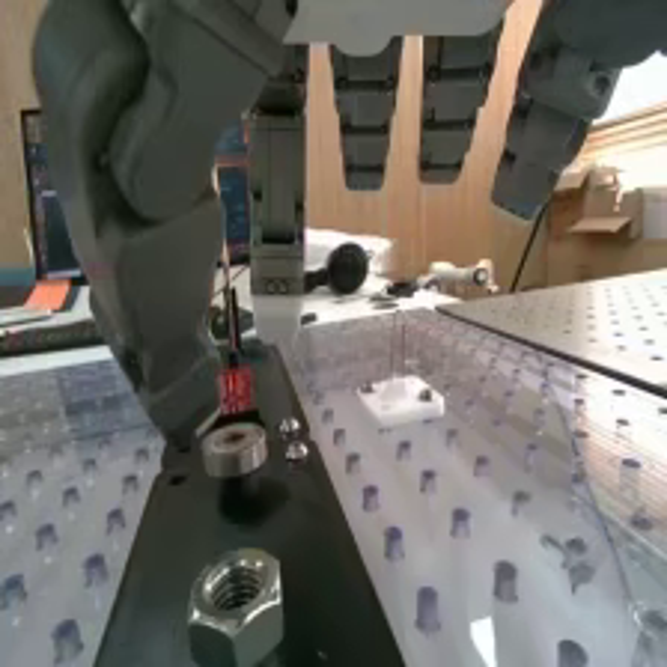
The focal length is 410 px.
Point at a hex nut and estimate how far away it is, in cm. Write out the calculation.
Location: (233, 611)
Endpoints: (189, 607), (281, 607)
Apparent span = 281 − 189 = 92 px
Physical span ≈ 1.9 cm
Depth = focal length × physical span ÷ apparent span = 410 × 1.9 ÷ 92 = 8.5 cm
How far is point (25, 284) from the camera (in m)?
2.16
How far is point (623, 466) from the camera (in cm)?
15.7
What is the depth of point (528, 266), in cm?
302.8
